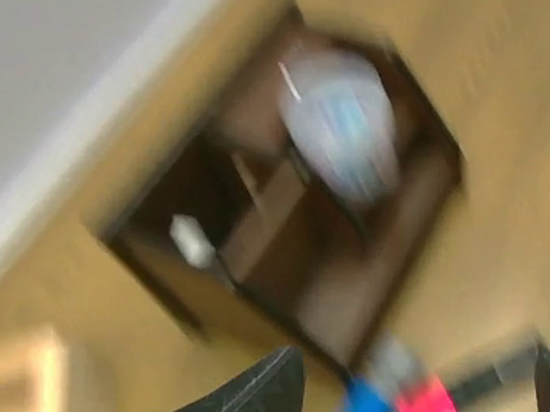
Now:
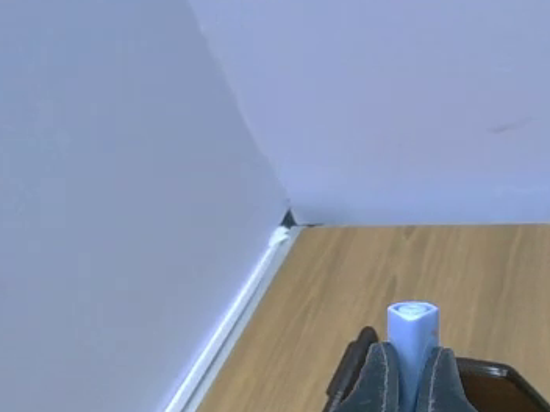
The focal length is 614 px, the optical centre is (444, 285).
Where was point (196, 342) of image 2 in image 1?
[162, 16]
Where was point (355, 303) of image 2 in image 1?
[309, 9]
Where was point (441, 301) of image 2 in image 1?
[384, 22]
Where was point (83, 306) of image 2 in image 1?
out of view
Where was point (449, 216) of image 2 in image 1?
out of view
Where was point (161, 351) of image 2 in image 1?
[129, 13]
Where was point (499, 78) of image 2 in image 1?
out of view
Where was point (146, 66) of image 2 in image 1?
out of view
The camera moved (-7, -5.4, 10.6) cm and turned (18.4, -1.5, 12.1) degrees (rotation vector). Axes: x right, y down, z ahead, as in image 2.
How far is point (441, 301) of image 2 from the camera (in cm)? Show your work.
In image 1: (384, 22)
Lens distortion: small
With the camera's turn undone = (384, 22) rotated by (-18.4, 1.5, -12.1) degrees = (374, 248)
Disparity in x = 374 - 441 = -67 px
Pixels from centre = 374 - 444 = -70 px
Depth = (focal length * move right - pixels from centre * move ahead) / disparity = (614 * (-7) - (-70) * 10.6) / (-67) = (-4298 - (-742)) / (-67) = -3556 / (-67) = 53.1 cm
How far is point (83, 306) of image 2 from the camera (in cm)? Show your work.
In image 1: out of view, so can't triangulate
Depth by eye: about 44.6 cm
